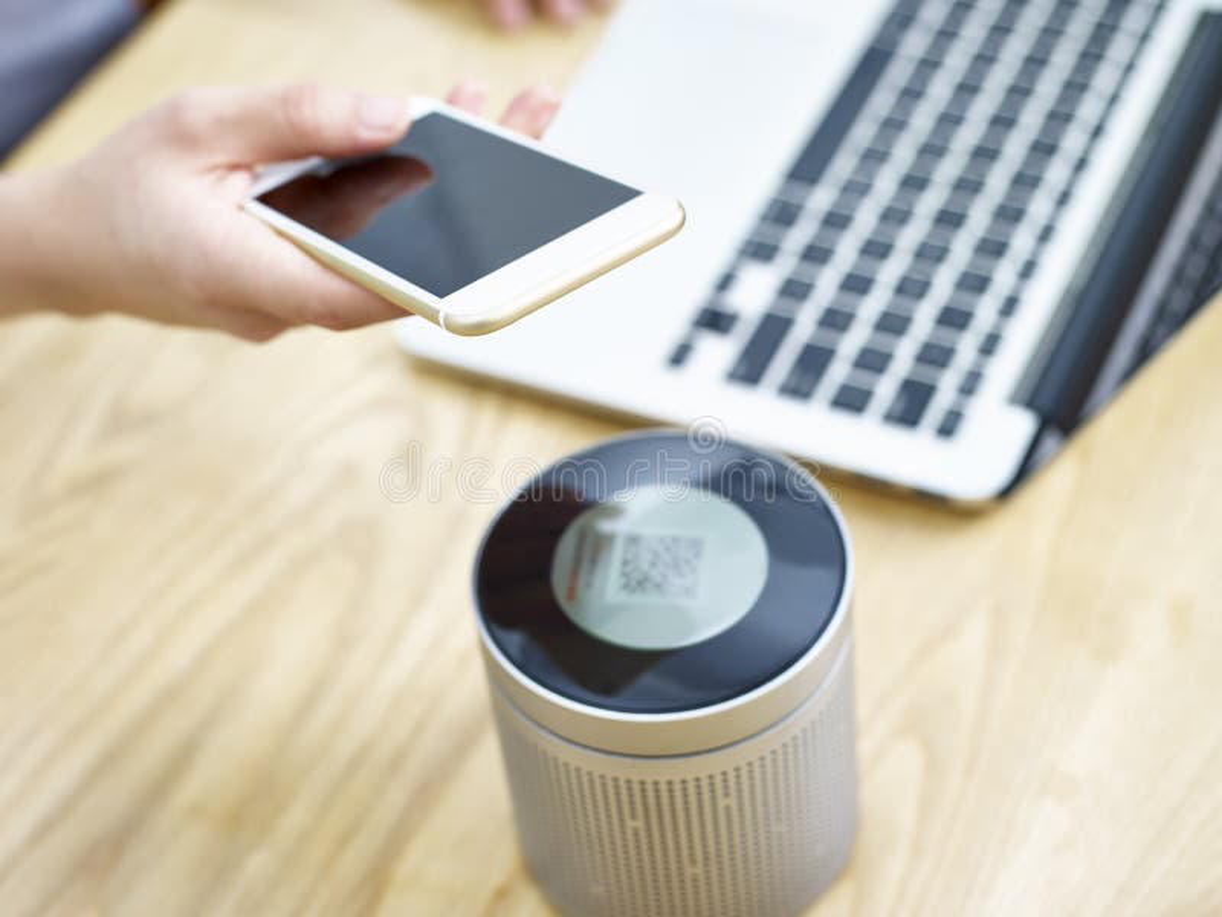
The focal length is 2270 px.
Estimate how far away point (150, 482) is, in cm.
73.8
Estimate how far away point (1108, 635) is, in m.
0.65
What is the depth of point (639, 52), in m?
0.85
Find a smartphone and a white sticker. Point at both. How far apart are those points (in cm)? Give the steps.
Smartphone: pixel (463, 219), depth ≈ 57.8 cm
White sticker: pixel (659, 567), depth ≈ 56.3 cm
Offset across the image ≈ 10.1 cm
Depth offset = 57.8 - 56.3 = 1.5 cm
Straight-line distance = sqrt(offset across the image^2 + depth offset^2) = sqrt(10.1^2 + 1.5^2) = 10.2 cm
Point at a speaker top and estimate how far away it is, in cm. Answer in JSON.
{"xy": [662, 576], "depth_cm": 56.2}
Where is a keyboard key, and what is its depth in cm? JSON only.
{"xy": [840, 115], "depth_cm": 81.0}
